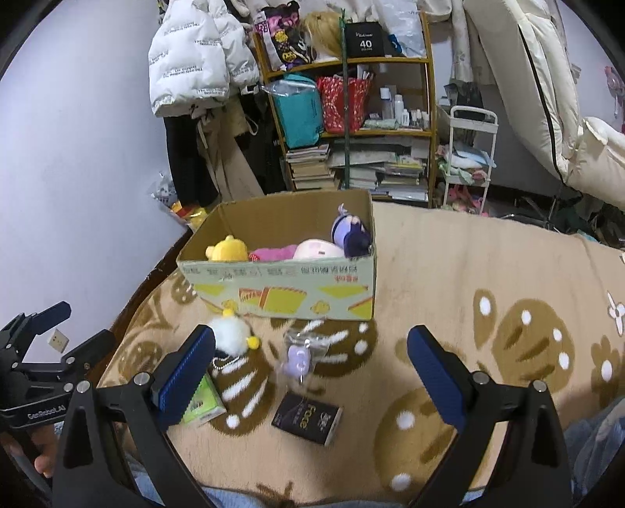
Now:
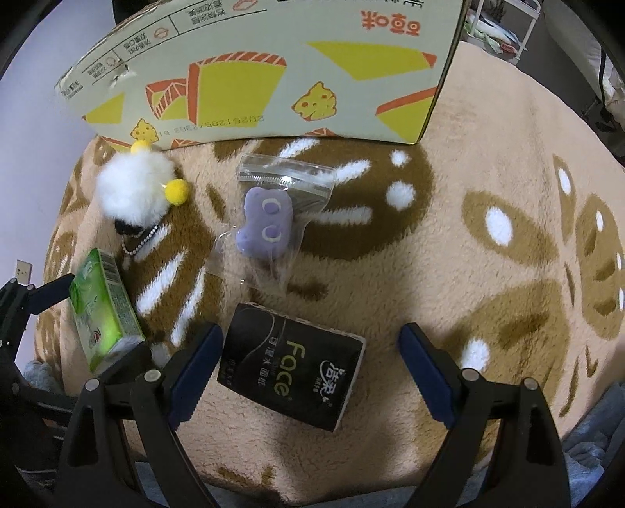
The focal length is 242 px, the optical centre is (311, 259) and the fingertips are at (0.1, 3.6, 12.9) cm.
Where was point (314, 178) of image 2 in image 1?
[320, 341]
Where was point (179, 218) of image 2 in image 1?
[253, 355]
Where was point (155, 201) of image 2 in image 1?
[242, 346]
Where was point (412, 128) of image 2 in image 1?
[367, 313]
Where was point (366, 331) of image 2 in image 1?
[344, 407]
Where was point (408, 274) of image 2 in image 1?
[364, 382]
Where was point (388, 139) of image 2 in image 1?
[356, 319]
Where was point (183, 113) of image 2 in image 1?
[256, 303]
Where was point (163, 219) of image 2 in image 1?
[244, 354]
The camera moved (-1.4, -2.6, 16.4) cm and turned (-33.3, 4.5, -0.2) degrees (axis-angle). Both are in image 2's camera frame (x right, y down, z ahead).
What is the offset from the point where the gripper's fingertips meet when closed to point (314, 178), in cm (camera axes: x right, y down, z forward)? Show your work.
In image 1: (320, 341)
Lens distortion: too large to triangulate
Depth ≈ 13.3 cm
Right of the camera ≈ 0.2 cm
Down from the camera ≈ -4.6 cm
Offset = (right, down, depth) − fingertips = (0.2, -4.6, 13.3) − (0.1, 3.6, 12.9) = (0.1, -8.2, 0.4) cm
Would closing now pinch that exact spot? no
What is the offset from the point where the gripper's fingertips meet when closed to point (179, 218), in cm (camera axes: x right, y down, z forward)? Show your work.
In image 1: (253, 355)
Lens distortion: too large to triangulate
Depth ≈ 13.9 cm
Right of the camera ≈ -8.6 cm
Down from the camera ≈ -2.7 cm
Offset = (right, down, depth) − fingertips = (-8.6, -2.7, 13.9) − (0.1, 3.6, 12.9) = (-8.7, -6.3, 1.0) cm
Would closing now pinch that exact spot? no
